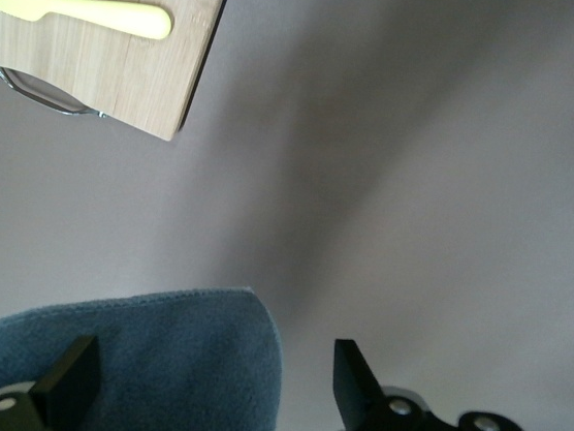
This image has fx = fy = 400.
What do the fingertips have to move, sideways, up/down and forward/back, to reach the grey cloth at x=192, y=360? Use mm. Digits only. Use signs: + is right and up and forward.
(-11, -4, -3)
